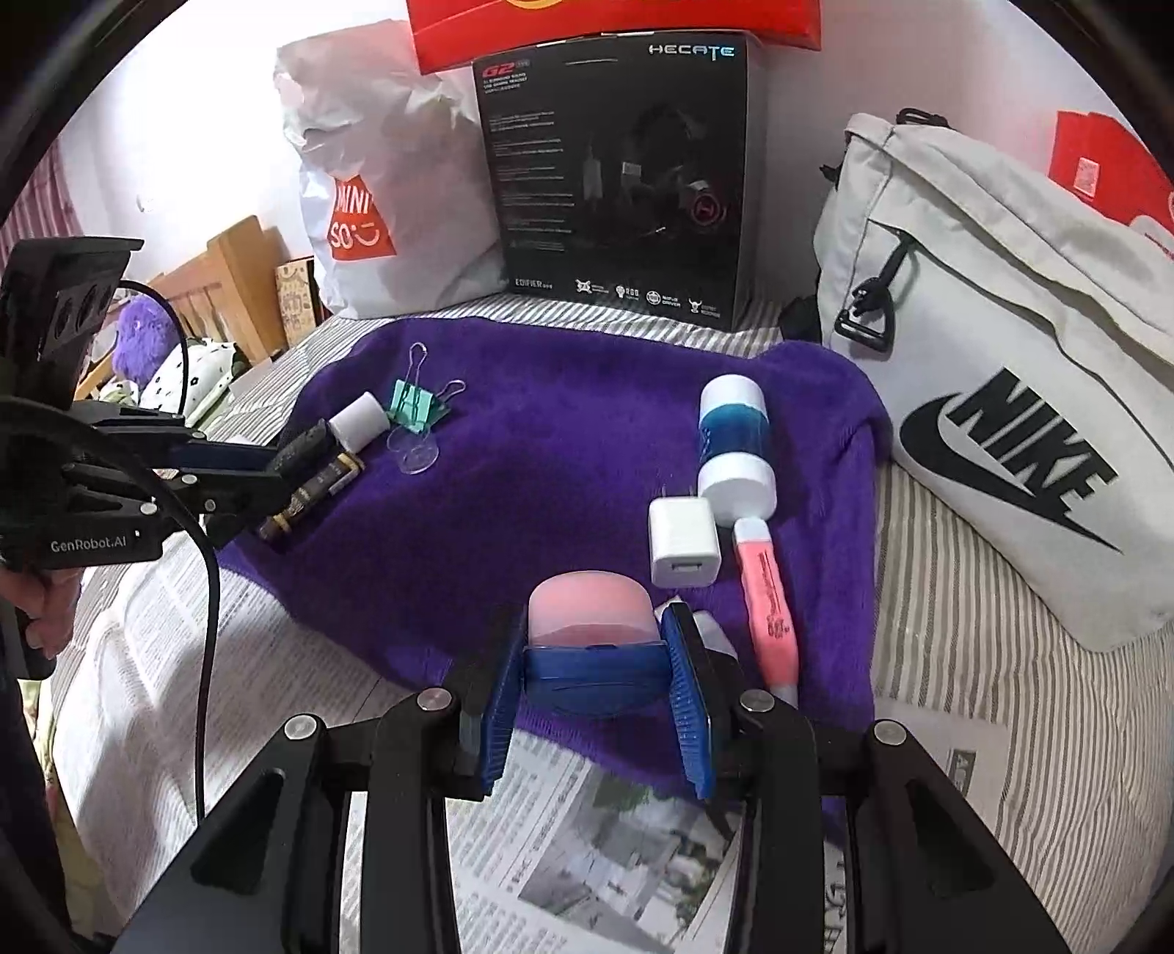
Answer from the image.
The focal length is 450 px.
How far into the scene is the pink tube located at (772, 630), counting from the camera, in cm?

15.8 cm

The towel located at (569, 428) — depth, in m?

0.255 m

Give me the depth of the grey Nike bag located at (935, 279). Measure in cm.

15.4 cm

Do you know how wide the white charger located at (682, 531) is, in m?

0.027 m

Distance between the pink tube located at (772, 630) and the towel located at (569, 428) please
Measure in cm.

15.6 cm

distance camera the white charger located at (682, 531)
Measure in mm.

174 mm

